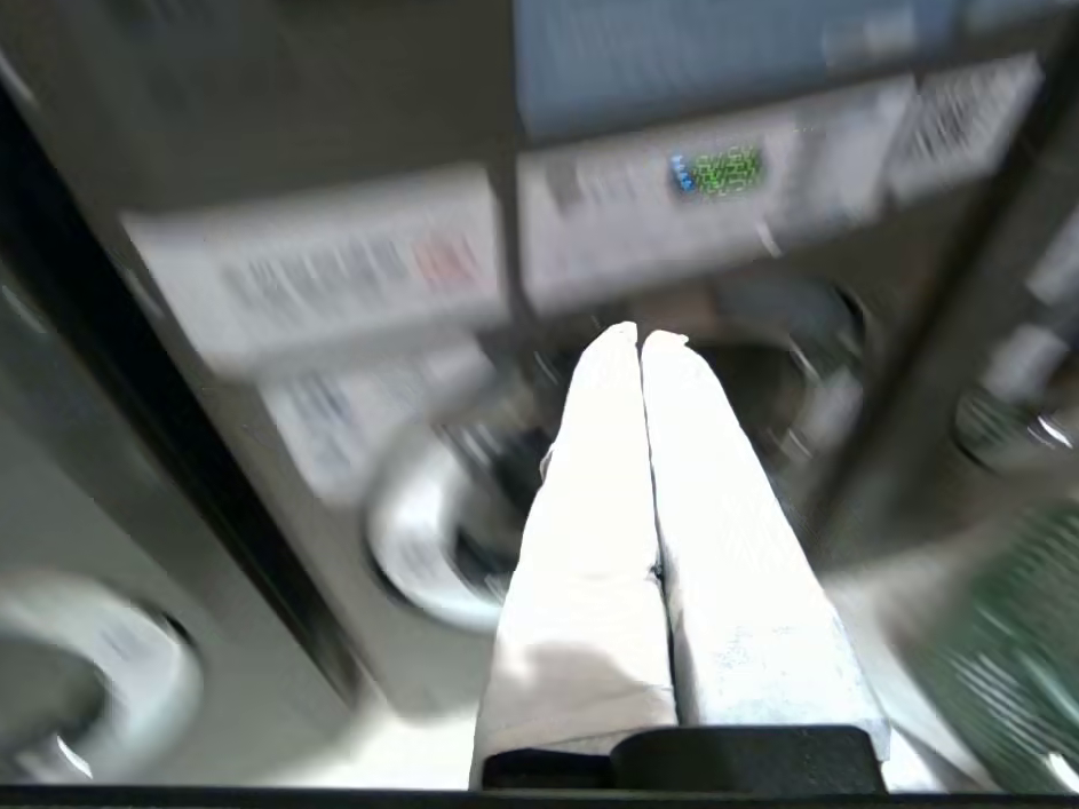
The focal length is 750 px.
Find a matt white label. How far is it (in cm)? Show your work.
Position in the image: (308, 272)
Edge pixels: (165, 296), (500, 249)
Apparent size = √((500 - 165)² + (296 - 249)²) = 338 px
Real size ≈ 19.1 cm
Distance from the camera = focal length × real size / apparent size = 750 × 19.1 / 338 = 42.4 cm
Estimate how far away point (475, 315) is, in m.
0.498
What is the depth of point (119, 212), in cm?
37.0
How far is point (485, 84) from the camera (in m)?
0.374
